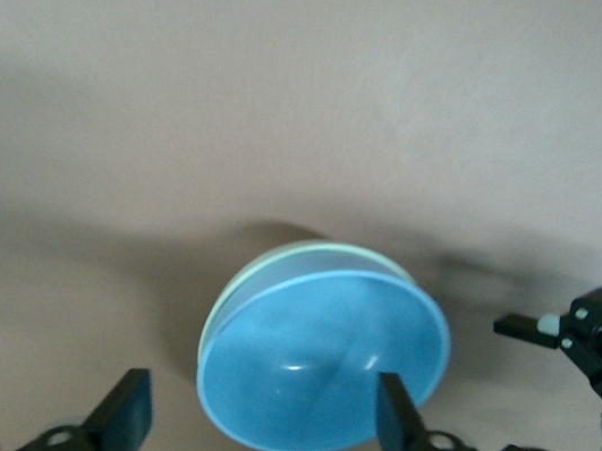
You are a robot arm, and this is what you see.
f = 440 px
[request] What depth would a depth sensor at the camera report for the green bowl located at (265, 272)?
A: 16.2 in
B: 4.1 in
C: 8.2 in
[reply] C
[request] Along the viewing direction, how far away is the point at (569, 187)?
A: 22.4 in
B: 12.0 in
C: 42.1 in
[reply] B
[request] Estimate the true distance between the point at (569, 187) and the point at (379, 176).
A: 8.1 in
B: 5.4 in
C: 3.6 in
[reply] B
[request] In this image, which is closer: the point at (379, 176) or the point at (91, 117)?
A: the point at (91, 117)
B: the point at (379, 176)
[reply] A
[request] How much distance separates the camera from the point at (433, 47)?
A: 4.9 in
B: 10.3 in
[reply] B
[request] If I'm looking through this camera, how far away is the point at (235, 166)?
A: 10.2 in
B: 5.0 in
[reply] A
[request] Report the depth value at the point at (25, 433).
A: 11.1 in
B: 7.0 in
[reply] A
